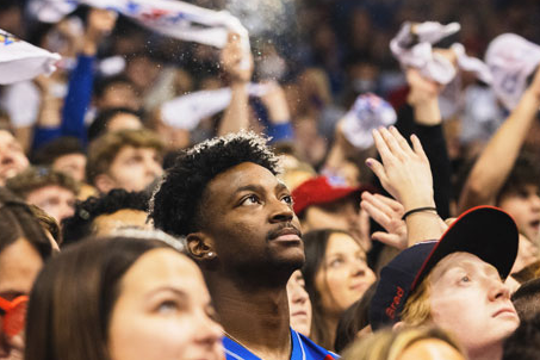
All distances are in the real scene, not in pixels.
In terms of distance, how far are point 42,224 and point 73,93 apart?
123 inches

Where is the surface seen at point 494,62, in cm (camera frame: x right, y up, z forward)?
(92, 48, 569)

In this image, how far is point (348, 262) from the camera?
167 inches

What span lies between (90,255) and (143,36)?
6735 millimetres

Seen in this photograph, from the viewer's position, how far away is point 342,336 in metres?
3.73

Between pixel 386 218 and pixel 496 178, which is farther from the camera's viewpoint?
pixel 496 178

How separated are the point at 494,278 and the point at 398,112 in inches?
78.6

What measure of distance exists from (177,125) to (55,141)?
1.87 ft

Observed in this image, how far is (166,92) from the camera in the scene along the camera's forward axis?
6.71 m

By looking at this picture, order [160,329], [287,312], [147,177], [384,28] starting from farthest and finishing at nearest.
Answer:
[384,28]
[147,177]
[287,312]
[160,329]

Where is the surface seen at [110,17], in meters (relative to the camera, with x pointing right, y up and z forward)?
(-0.63, 0.65, 5.39)

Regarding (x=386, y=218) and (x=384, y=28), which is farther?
(x=384, y=28)

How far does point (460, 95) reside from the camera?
7900 millimetres

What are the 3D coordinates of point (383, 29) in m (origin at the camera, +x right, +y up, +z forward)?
(0.92, 1.23, 11.17)

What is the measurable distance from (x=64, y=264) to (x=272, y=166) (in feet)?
5.17

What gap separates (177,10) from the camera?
528 cm

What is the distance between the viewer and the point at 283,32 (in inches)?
369

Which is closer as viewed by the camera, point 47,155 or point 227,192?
point 227,192

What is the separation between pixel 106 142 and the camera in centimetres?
495

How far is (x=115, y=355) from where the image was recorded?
192 centimetres

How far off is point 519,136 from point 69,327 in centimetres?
338

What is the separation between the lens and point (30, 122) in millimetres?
6467

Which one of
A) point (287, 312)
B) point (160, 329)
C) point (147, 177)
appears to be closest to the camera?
point (160, 329)
